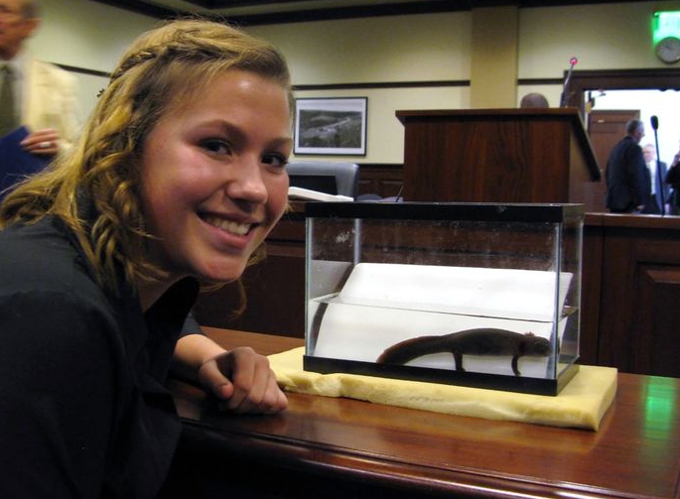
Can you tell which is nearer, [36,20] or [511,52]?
[36,20]

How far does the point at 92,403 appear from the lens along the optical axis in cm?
75

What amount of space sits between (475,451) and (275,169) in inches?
16.7

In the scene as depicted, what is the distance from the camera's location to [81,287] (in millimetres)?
775

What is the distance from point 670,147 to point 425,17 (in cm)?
479

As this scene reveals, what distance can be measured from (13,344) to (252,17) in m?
9.97

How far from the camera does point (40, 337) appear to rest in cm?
72

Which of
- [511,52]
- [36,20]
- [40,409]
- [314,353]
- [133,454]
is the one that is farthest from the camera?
[511,52]

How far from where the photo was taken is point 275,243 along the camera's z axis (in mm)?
2821

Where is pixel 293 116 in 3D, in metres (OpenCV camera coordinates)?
(-0.07, -0.19, 1.11)

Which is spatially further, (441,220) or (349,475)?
(441,220)

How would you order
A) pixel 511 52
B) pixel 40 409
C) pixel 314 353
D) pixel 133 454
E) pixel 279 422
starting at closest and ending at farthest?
pixel 40 409 → pixel 133 454 → pixel 279 422 → pixel 314 353 → pixel 511 52

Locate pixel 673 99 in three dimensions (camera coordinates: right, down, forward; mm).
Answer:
(4874, -2190, 11547)

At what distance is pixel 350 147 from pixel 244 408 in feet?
28.9

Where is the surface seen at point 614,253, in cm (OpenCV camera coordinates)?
(85, 1, 243)

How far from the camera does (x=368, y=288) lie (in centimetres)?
122

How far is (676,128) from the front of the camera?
1157 centimetres

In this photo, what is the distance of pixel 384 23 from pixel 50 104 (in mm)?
7355

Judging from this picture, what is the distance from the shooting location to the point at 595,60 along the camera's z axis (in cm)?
847

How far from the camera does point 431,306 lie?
115cm

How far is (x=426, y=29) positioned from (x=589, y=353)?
738 cm

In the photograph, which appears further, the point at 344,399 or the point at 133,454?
the point at 344,399

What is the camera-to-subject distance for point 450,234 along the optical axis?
3.75 feet
